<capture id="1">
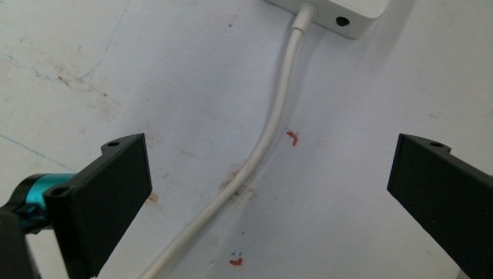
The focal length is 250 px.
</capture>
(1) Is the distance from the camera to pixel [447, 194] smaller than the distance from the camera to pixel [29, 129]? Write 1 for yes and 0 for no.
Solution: 1
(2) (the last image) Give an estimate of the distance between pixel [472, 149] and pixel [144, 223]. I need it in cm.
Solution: Roughly 24.1 centimetres.
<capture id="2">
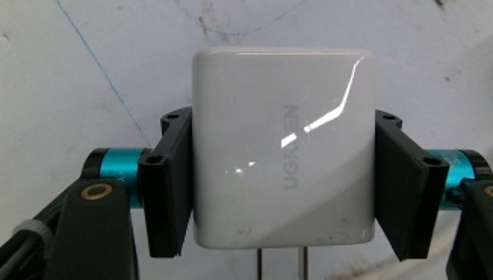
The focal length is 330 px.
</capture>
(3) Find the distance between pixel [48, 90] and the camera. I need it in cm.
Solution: Roughly 16.8 centimetres.
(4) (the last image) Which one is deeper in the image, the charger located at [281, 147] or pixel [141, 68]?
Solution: Pixel [141, 68].
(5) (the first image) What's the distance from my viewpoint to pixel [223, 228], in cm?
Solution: Roughly 18.0 centimetres.
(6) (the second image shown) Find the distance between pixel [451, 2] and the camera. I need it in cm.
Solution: Roughly 17.2 centimetres.
